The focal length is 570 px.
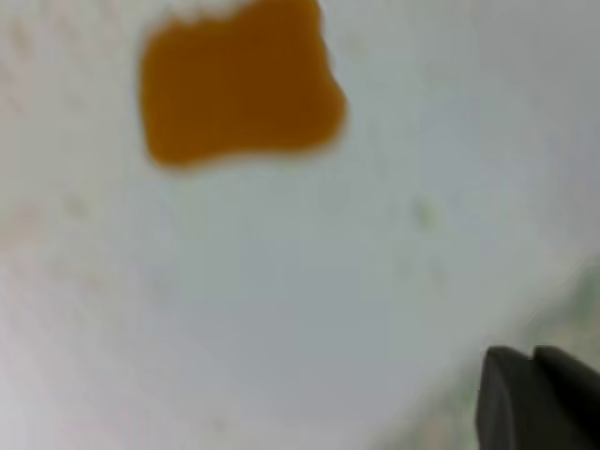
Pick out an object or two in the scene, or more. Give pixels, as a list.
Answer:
- blob (240, 84)

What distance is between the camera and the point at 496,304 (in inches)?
8.46

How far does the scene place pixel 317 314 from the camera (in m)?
0.21

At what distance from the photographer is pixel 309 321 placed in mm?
215

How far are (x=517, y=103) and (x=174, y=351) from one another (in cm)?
15.9

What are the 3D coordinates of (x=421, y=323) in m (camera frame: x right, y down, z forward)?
(0.049, 0.031, 0.215)

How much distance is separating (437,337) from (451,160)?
2.63 inches

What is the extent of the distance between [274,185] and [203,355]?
7.0 cm

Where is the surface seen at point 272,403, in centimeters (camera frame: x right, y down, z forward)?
(-0.7, 6.1, 21.5)

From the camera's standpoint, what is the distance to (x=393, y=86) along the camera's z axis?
0.711 ft

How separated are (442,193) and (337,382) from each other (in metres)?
0.08

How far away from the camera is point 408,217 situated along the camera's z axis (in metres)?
0.21

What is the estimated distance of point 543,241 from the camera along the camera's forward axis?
0.21m

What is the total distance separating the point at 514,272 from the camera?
8.46 inches

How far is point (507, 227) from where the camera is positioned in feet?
0.70
